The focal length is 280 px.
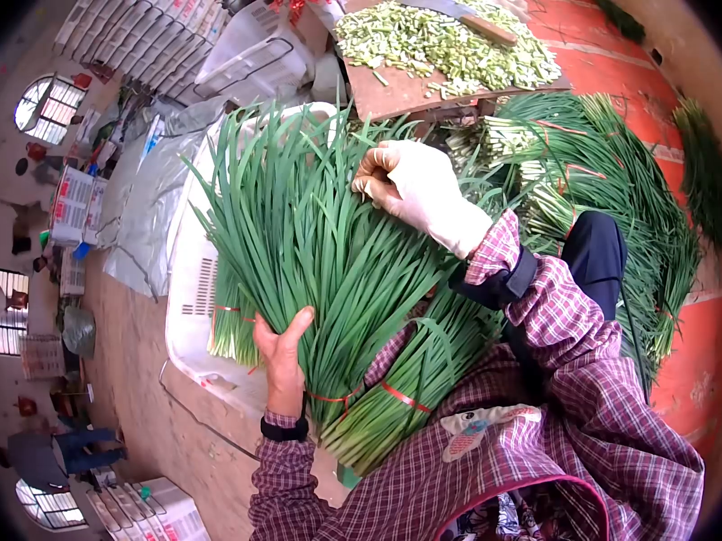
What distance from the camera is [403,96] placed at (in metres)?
0.406

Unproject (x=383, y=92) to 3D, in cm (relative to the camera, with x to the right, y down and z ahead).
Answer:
(4.1, -31.8, 42.0)

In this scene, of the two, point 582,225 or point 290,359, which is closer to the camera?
point 290,359

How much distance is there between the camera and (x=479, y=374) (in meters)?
0.385

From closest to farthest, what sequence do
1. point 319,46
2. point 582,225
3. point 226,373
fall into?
point 582,225, point 226,373, point 319,46

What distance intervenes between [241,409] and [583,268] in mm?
707

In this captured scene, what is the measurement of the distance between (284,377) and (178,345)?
1.769 ft

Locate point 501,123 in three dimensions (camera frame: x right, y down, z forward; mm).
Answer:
(288, -304, 458)

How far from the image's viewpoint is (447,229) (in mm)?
242

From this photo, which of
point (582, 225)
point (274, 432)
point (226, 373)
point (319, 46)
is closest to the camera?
point (274, 432)

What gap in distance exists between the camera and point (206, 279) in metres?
0.753

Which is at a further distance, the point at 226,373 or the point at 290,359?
the point at 226,373

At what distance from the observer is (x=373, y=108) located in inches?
16.52

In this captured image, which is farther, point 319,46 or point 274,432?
point 319,46

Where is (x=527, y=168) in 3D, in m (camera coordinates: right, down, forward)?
(0.384, -0.236, 0.525)

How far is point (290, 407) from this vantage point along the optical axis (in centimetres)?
32.4

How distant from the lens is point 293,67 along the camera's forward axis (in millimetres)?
843

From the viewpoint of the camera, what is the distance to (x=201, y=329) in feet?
2.388

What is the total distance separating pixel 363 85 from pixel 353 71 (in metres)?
0.060

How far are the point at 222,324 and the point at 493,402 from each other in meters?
0.708

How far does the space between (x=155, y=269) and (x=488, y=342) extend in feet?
2.886

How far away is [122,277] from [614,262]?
1450mm

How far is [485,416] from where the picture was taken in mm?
254
